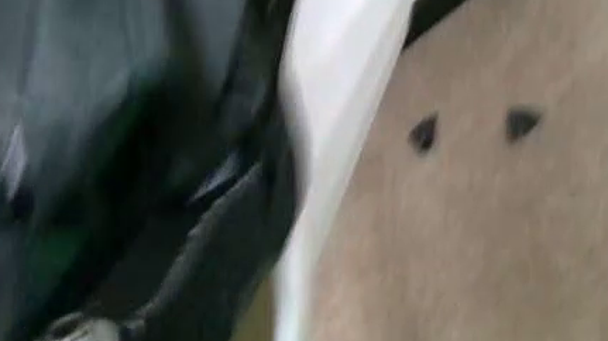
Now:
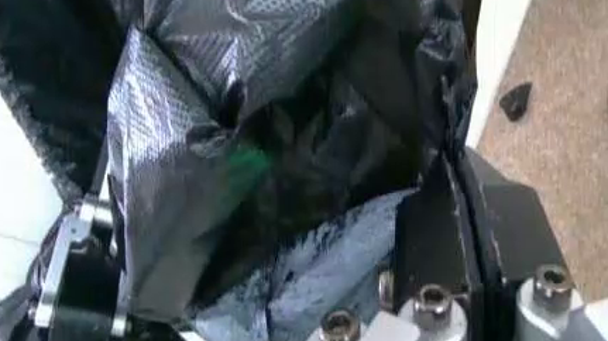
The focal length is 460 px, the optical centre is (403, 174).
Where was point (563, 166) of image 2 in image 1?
[469, 193]
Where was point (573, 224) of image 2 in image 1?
[482, 246]
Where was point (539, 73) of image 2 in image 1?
[443, 106]
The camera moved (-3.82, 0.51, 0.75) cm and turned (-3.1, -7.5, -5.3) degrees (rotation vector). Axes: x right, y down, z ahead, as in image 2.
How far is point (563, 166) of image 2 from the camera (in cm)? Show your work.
In image 1: (469, 193)
Lens distortion: small
Corrected for the turn = (469, 193) rotated by (3.1, 7.5, 5.3) degrees = (531, 177)
Parallax in x = 531 - 563 = -32 px
Pixels from centre = 531 - 403 = 128 px
Depth = (focal length * move right - pixels from centre * move ahead) / parallax = (460 * (-3.82) - 128 * 0.75) / (-32) = (-1757.2 - 96) / (-32) = -1853.2 / (-32) = 57.9 cm
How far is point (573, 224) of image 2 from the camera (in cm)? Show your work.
In image 1: (482, 246)
Lens distortion: small, but non-square pixels can throw off triangulation
Depth ≈ 55.3 cm
